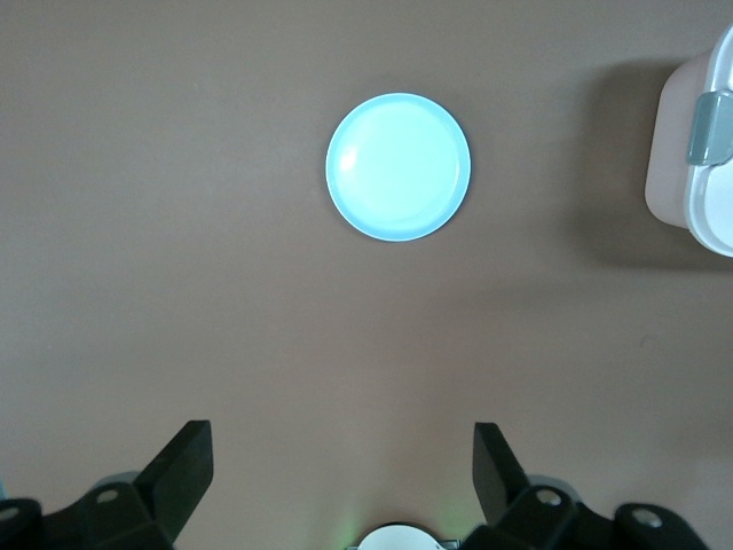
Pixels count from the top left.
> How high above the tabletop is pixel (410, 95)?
approximately 1.6 cm
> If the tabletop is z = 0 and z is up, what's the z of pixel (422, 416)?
approximately 0.0 cm
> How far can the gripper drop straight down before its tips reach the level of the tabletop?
approximately 46.1 cm
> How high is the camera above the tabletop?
approximately 60.7 cm
